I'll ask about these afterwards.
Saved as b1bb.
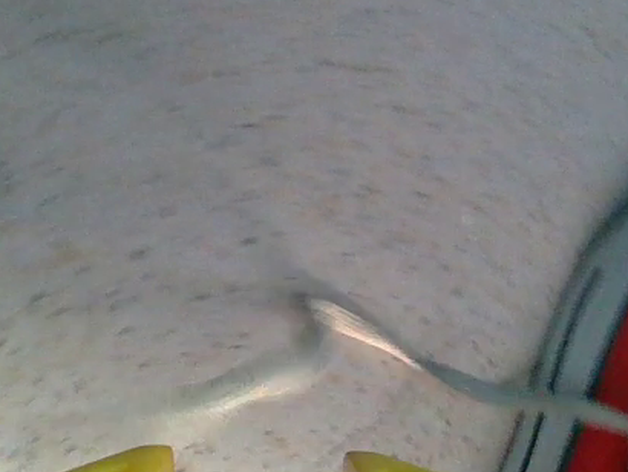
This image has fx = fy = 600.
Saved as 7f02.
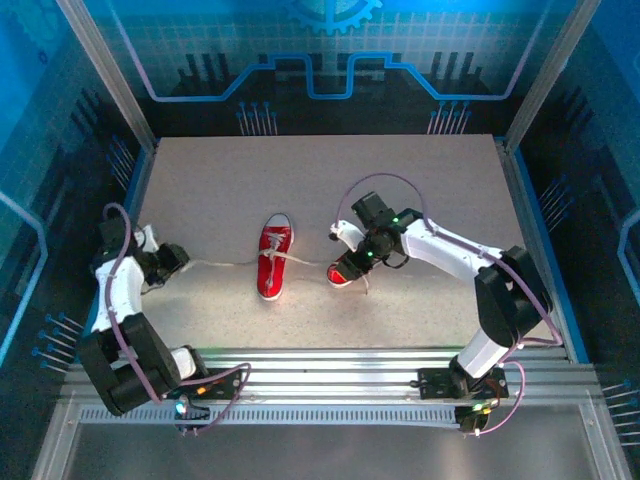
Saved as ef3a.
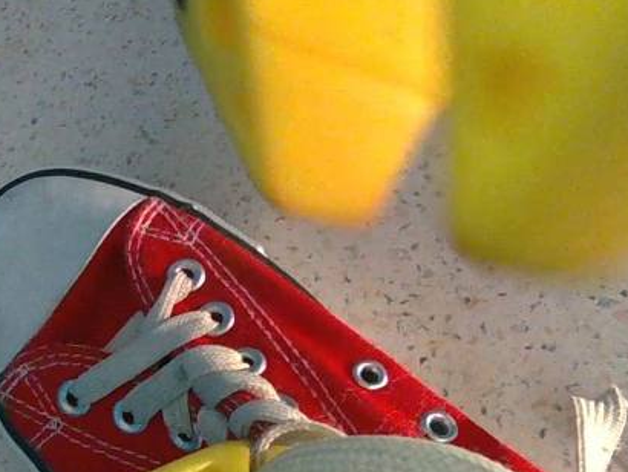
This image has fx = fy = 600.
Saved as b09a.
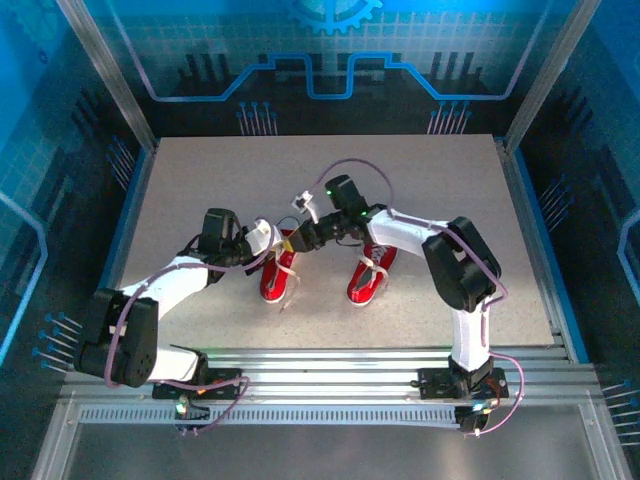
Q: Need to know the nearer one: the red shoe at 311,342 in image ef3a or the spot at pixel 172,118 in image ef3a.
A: red shoe at 311,342 in image ef3a
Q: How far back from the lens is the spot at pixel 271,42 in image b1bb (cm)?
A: 18.7
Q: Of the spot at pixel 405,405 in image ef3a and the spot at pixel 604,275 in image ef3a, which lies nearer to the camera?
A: spot at pixel 405,405 in image ef3a
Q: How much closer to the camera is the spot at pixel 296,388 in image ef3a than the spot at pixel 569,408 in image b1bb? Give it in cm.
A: 11.6
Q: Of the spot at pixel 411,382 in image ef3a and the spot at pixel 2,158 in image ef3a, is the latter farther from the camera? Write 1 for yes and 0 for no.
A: 1
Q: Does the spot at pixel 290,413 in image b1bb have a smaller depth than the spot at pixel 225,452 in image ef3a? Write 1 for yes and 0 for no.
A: 0
